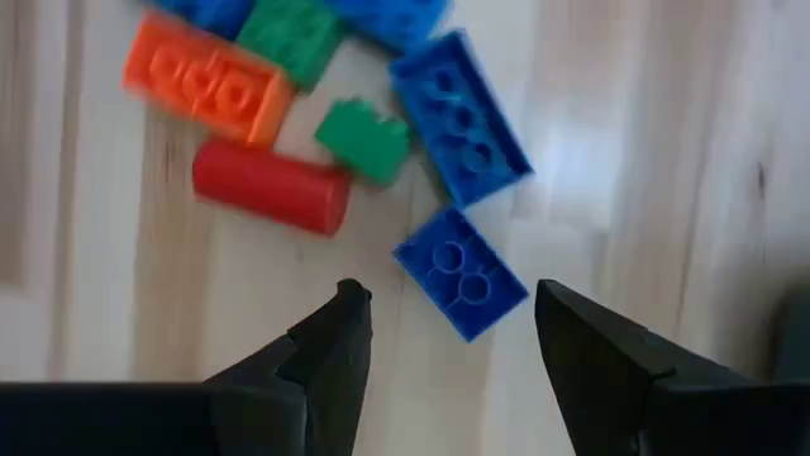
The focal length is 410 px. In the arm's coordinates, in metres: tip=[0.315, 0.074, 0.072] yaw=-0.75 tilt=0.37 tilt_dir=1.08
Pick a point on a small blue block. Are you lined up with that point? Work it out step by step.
Small blue block: at (458, 271)
Going straight down, the gripper lands at: (453, 278)
Gap right in the picture ≈ 0.002 m
Gap up in the picture ≈ 0.002 m
Picture right, in the arm's axes = (cos(yaw), sin(yaw)) = (cos(-0.75), sin(-0.75)) = (0.732, -0.682)
Picture up, in the arm's axes = (-sin(yaw), cos(yaw)) = (0.682, 0.732)
Move = gap right × picture right + gap up × picture up = 0.002 × (0.732, -0.682) + 0.002 × (0.682, 0.732) = (0.003, 0.000) m
New position = tip + move = (0.315, 0.074) + (0.003, 0.000) = (0.318, 0.074) m
Distance to move = √(0.003² + 0.000²) = 0.003 m
Lined up (within 0.02 m)? 0.003 < 0.02, so yes
